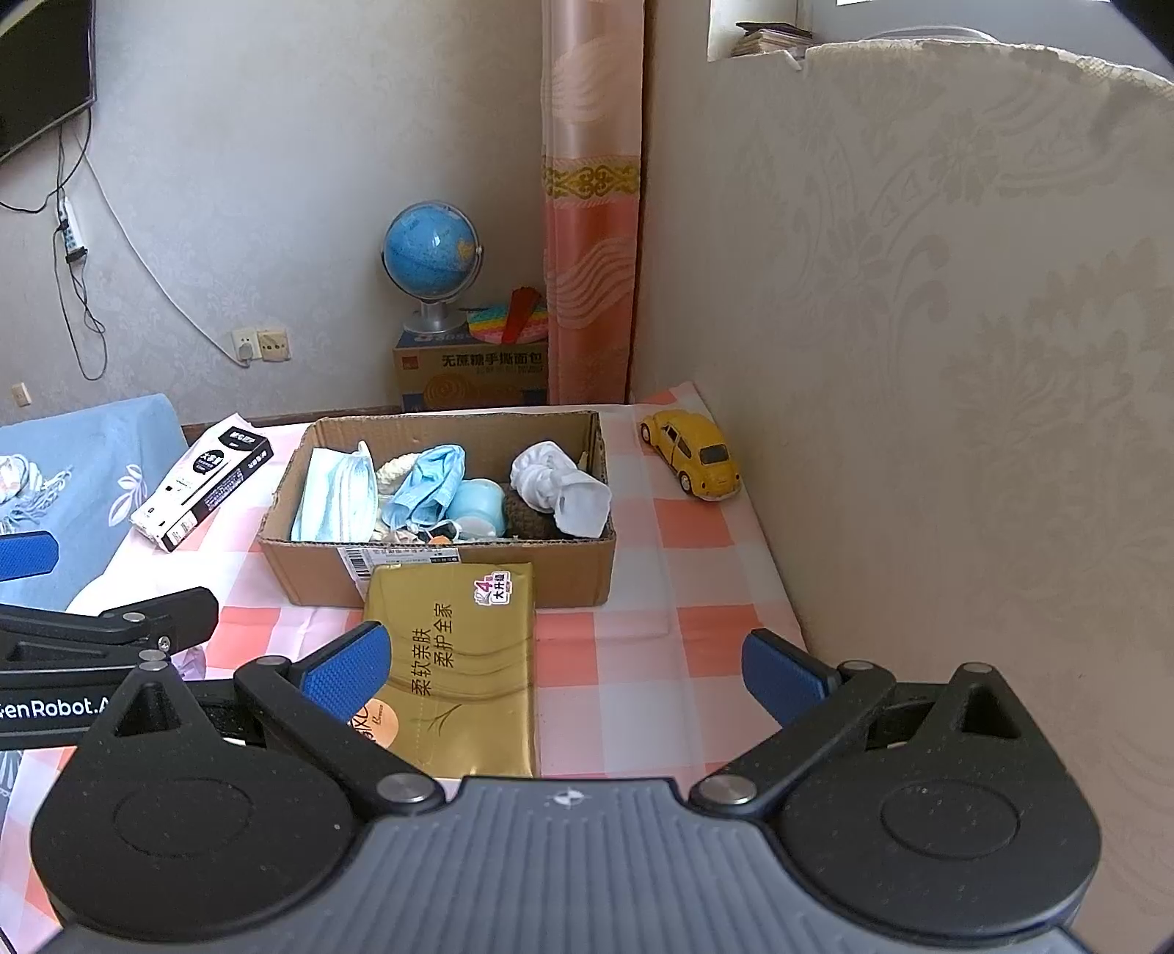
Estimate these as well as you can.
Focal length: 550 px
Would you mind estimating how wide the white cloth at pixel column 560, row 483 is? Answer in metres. 0.039 m
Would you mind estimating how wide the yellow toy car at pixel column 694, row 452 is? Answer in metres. 0.053 m
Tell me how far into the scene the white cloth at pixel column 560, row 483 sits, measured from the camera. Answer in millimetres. 341 mm
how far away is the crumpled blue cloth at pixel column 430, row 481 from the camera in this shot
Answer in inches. 14.8 in
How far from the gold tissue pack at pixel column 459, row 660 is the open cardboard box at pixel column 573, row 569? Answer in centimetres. 9.9 cm
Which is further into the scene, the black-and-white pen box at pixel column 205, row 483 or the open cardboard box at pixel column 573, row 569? the black-and-white pen box
